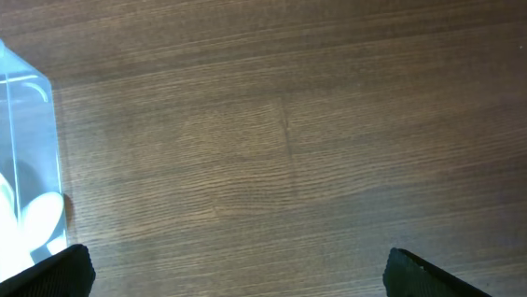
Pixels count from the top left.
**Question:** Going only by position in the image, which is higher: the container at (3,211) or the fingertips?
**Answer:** the container at (3,211)

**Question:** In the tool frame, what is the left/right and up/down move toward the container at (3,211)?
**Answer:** left by 191 mm and down by 74 mm

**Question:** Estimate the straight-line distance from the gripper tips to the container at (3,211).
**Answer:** about 241 mm

